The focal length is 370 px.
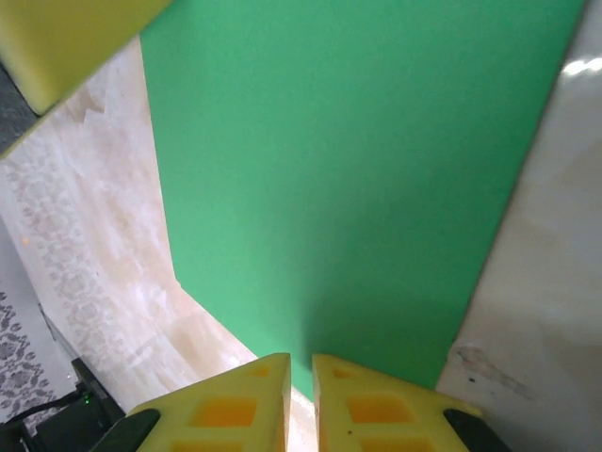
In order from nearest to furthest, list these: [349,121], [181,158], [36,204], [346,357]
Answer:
1. [349,121]
2. [346,357]
3. [181,158]
4. [36,204]

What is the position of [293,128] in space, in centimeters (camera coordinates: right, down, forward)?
(-0.1, -1.8, 7.0)

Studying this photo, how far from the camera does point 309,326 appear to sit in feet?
0.291

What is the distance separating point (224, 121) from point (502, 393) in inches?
2.97

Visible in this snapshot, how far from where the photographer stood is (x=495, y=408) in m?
0.061

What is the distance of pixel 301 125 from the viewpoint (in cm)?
6.9

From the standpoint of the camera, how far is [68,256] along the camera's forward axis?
271mm

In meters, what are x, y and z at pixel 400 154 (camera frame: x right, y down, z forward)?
(0.015, -0.011, 0.057)

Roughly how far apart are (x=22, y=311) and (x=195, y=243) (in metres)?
0.630

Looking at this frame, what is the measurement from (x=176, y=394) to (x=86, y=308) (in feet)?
0.881

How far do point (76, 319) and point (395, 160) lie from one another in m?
0.382

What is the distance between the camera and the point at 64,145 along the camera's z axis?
17.9 centimetres

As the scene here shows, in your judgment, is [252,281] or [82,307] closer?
[252,281]

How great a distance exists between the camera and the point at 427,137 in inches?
2.10

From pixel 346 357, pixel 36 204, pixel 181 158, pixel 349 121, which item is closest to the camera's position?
pixel 349 121

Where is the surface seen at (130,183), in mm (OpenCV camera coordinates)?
(-63, -16, 136)

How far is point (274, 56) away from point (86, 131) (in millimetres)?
117

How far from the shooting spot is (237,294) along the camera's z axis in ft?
0.354

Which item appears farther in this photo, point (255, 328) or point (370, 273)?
point (255, 328)

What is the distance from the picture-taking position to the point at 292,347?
0.320 ft

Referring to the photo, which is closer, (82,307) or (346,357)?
(346,357)

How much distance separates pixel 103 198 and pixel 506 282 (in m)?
0.164

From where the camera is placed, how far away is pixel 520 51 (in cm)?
4.2
